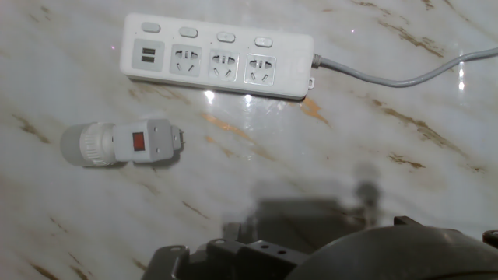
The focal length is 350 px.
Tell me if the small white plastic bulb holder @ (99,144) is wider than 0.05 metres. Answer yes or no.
no
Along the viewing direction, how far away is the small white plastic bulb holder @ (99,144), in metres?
roughly 0.371 metres
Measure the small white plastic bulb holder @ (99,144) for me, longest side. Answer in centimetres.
roughly 12.8 centimetres
